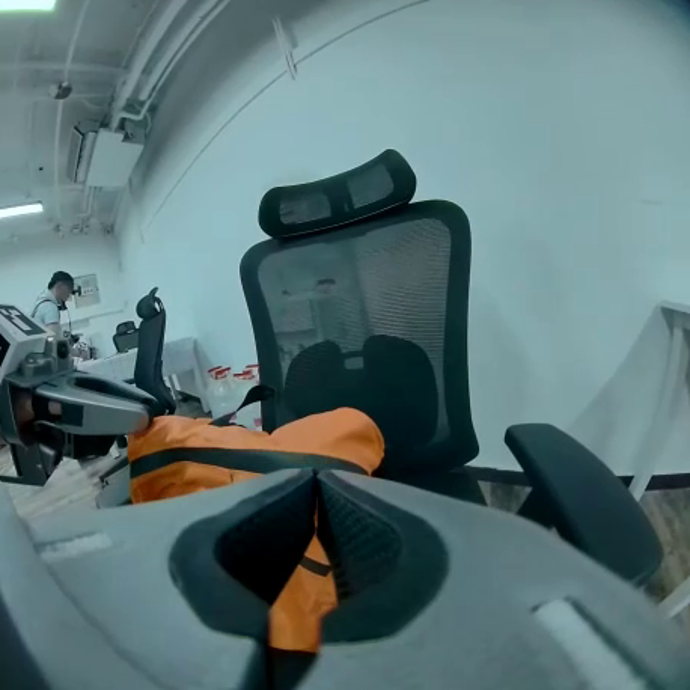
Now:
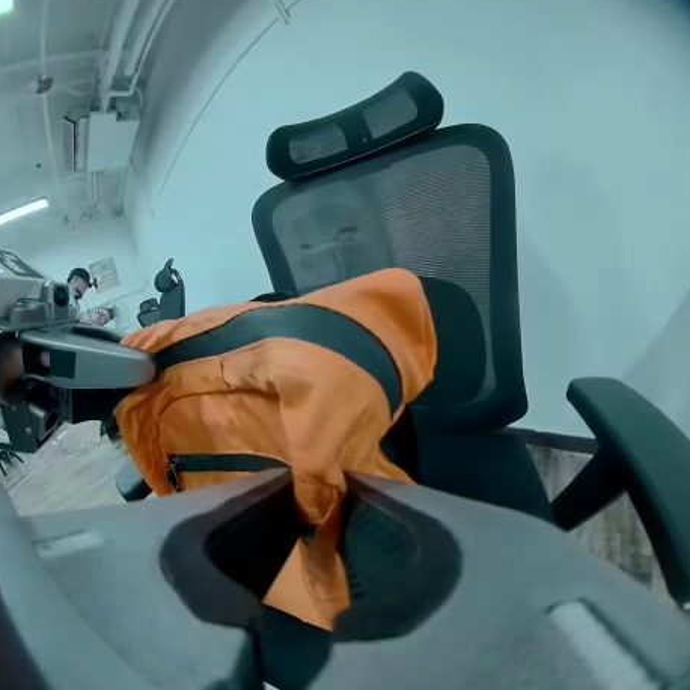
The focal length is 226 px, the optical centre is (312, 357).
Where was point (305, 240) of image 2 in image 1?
[285, 287]
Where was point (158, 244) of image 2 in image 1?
[144, 268]
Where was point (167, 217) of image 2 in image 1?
[157, 244]
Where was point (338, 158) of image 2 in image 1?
[321, 224]
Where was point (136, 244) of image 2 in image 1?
[121, 265]
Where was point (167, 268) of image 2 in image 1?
[151, 296]
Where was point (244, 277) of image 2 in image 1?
[225, 313]
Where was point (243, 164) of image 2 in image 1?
[235, 207]
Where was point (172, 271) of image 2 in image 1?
[155, 300]
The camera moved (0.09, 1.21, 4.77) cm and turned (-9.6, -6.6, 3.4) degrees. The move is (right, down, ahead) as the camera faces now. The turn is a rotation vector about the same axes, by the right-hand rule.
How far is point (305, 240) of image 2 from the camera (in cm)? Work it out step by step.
Same point in image 1: (285, 287)
Lens distortion: too large to triangulate
Depth ≈ 45.2 cm
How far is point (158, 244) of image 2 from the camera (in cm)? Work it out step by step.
Same point in image 1: (144, 268)
Lens distortion: too large to triangulate
Depth ≈ 251.8 cm
